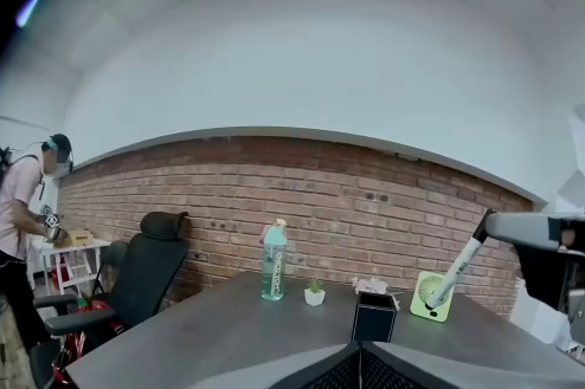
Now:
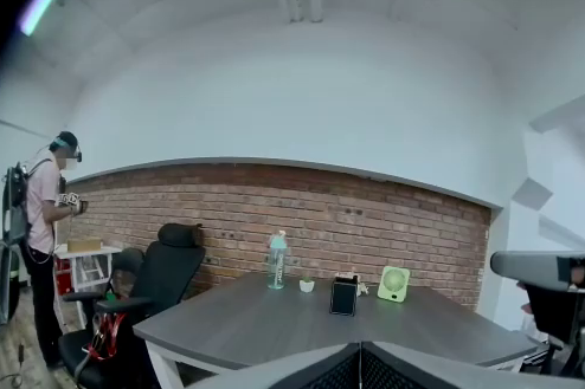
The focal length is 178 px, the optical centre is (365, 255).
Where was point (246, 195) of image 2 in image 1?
[241, 176]
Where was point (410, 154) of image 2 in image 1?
[450, 127]
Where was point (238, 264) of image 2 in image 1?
[230, 261]
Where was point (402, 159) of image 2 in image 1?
[440, 132]
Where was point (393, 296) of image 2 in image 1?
[432, 313]
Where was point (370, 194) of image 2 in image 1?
[397, 176]
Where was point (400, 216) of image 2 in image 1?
[435, 206]
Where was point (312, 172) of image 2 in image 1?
[323, 145]
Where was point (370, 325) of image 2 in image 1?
hidden
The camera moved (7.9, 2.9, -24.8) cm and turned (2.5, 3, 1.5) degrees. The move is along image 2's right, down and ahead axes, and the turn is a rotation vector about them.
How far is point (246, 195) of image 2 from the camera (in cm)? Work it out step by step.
In image 1: (241, 176)
Lens distortion: too large to triangulate
Depth by eye: about 99.0 cm
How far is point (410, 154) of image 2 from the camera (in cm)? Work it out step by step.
In image 1: (450, 127)
Lens distortion: too large to triangulate
Depth by eye: about 100.7 cm
